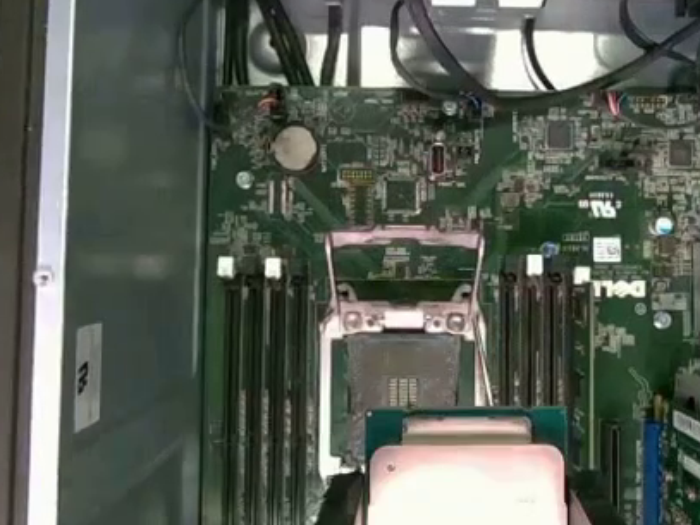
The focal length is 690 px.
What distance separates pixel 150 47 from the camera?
0.815 feet

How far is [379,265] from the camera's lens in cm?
31.7

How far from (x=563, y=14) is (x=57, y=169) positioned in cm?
25.2

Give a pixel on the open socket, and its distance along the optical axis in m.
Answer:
[405,358], 0.313 m

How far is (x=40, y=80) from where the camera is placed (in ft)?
0.560

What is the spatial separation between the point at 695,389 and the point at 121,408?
0.217 meters

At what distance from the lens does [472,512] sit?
0.145 metres

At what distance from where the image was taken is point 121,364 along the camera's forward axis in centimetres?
23.5

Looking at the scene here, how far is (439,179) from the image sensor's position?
31.3 centimetres

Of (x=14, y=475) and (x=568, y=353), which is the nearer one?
(x=14, y=475)

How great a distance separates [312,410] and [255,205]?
9.7 centimetres

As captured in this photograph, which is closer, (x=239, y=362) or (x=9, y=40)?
(x=9, y=40)

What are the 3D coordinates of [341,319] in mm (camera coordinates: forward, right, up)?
(314, -3, -25)

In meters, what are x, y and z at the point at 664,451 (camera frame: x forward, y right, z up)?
(0.290, 0.138, -0.083)

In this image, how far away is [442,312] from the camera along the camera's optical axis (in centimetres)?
30.9

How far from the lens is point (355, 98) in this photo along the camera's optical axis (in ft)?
1.041

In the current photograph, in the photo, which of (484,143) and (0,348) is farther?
(484,143)

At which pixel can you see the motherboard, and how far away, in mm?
(671, 169), 306 mm

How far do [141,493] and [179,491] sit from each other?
0.155ft
